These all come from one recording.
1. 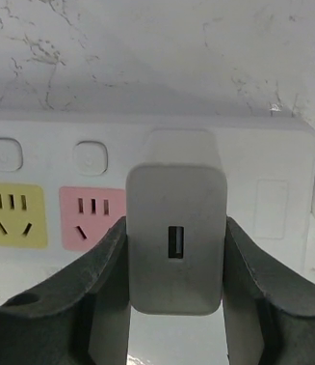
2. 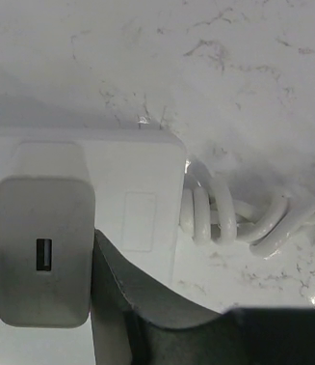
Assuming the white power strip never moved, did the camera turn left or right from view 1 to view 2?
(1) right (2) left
1
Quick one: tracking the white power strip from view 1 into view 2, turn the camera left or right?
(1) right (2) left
2
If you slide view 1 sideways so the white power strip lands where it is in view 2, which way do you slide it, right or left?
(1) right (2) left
2
